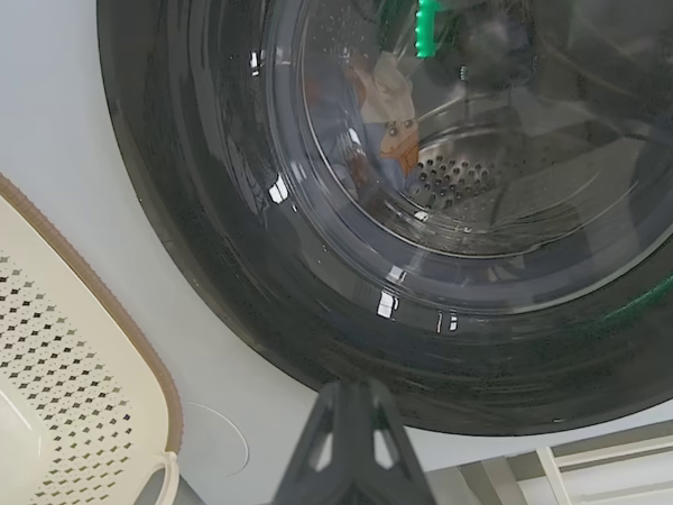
the surface at (360, 256) z-depth (centimetres) ... 41
the surface at (313, 372) z-depth (centimetres) ... 41
the surface at (128, 229) z-depth (centimetres) ... 44
